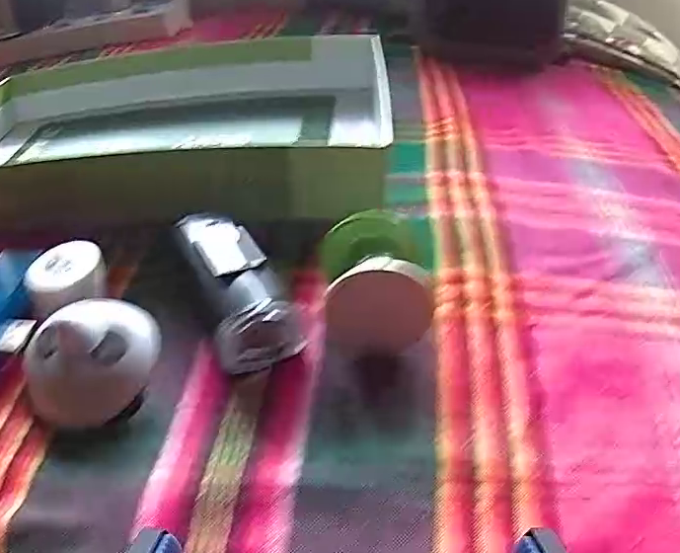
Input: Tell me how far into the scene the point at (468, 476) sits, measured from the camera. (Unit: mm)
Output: about 150 millimeters
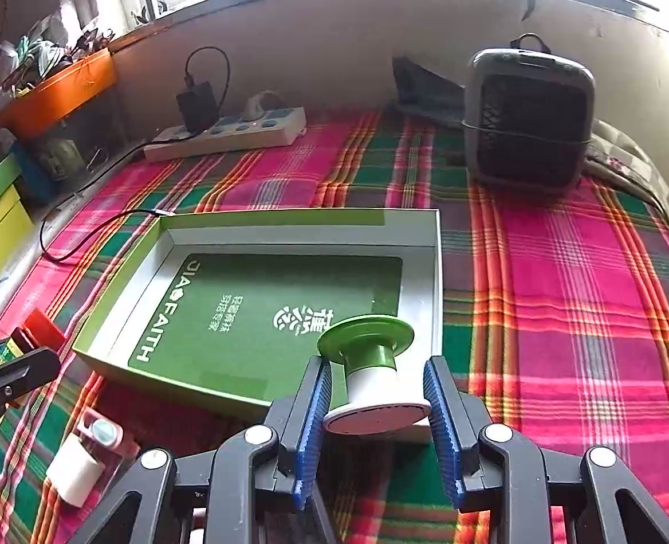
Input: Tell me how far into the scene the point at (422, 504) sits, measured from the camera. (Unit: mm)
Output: about 142 millimeters
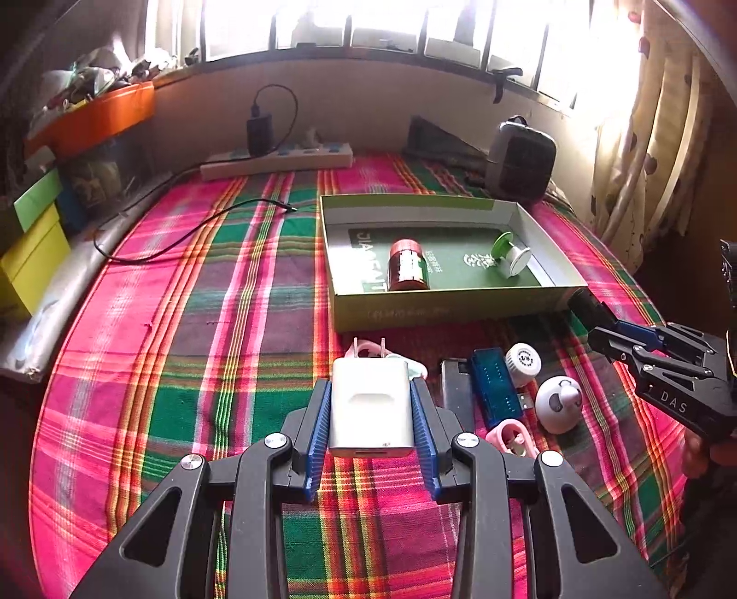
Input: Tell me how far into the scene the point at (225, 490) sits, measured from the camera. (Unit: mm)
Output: about 61 millimeters
